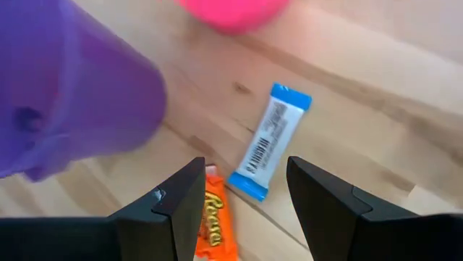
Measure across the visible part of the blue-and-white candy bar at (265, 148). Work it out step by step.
Physical size ≈ 9.6 cm
Edges: (244, 192), (294, 90)
Apparent size = √((294 − 244)² + (192 − 90)²) = 114 px
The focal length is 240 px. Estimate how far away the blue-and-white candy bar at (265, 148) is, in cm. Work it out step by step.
Depth = focal length × physical size / apparent size = 240 × 9.6 / 114 = 20.2 cm
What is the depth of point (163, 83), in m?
0.251
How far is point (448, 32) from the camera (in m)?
0.168
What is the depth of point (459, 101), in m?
0.162
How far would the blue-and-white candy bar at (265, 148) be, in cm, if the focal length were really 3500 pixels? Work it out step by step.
Depth = focal length × physical size / apparent size = 3500 × 9.6 / 114 = 294.7 cm
